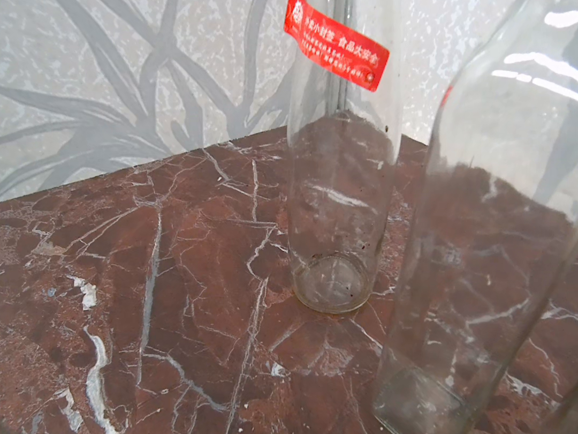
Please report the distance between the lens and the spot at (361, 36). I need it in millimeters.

193 mm

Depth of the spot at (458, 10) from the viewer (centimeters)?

48.5 cm

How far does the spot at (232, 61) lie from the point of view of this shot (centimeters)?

59.3 cm

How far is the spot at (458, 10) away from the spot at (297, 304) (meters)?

0.410 m

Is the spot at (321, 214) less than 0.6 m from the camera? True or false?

true

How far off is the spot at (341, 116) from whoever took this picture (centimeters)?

21.2 cm

